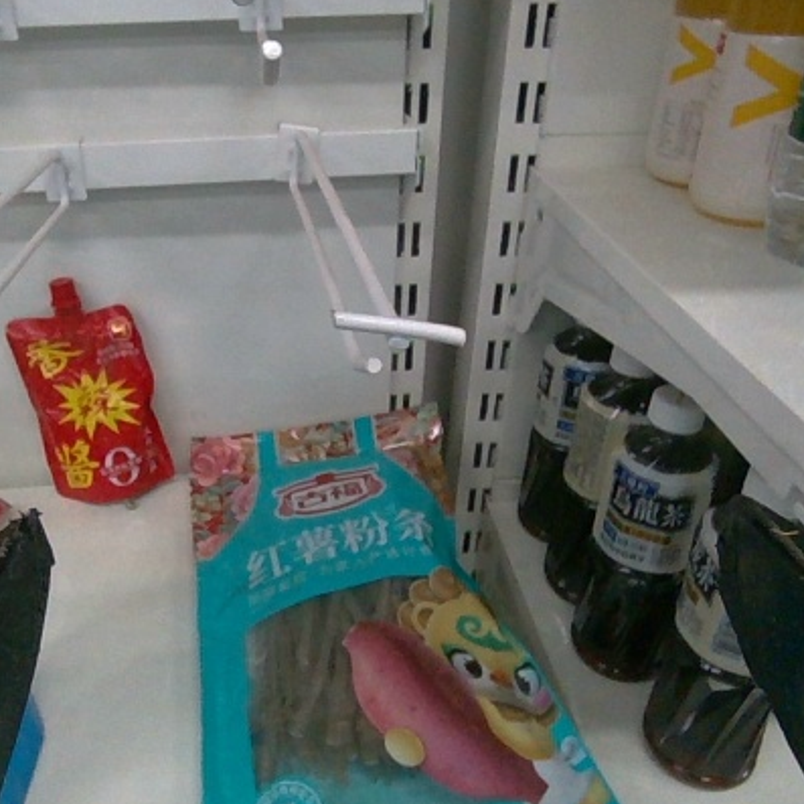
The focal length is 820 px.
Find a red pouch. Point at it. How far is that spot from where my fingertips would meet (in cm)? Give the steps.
Where the fingertips would meet: pixel (376, 556), depth ≈ 10.0 cm
Red pouch: pixel (82, 363), depth ≈ 58.7 cm
Ahead = object depth − fingertip depth = 58.7 − 10.0 = 48.7 cm
Right of the fingertips ≈ -17.0 cm
Down from the fingertips ≈ -2.9 cm
Distance = √(ahead² + right² + down²) = √(48.7² + (-17.0)² + (-2.9)²) = 51.7 cm
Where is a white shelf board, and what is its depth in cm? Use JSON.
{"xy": [744, 323], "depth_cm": 35.5}
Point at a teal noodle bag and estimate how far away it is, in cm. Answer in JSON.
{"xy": [371, 701], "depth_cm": 41.7}
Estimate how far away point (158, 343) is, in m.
0.601
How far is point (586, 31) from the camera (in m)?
0.522
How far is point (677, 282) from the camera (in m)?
0.393
